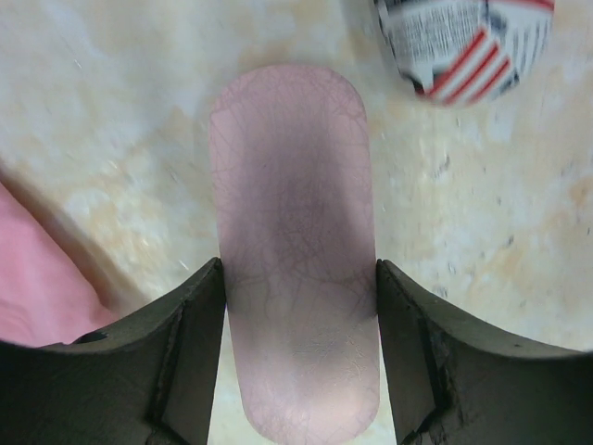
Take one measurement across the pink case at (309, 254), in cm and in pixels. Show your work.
True span ≈ 6.2 cm
Edge pixels: (222, 263), (374, 248)
Span in pixels = √((374 − 222)² + (263 − 248)²) = 153 px
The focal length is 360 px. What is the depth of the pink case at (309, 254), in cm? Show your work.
Distance = focal length × true span ÷ span in pixels = 360 × 6.2 ÷ 153 = 14.6 cm
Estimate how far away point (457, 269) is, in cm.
18.1
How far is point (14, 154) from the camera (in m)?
0.153
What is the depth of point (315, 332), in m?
0.140
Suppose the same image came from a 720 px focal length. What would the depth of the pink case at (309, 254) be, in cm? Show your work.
Distance = focal length × true span ÷ span in pixels = 720 × 6.2 ÷ 153 = 29.2 cm
